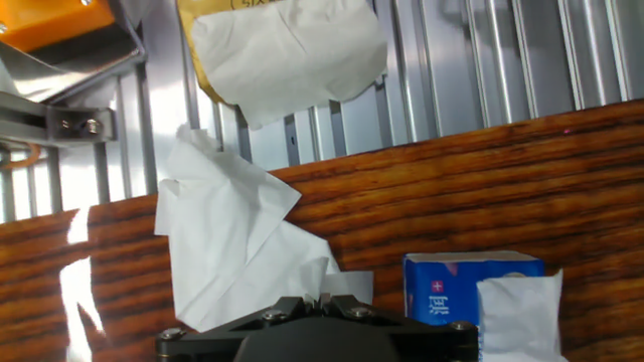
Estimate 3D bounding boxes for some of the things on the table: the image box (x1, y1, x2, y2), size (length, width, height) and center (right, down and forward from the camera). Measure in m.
- blue tissue box: [404, 251, 544, 326]; [0.094, 0.046, 0.049]; [0.109, 0.077, 0.343] m

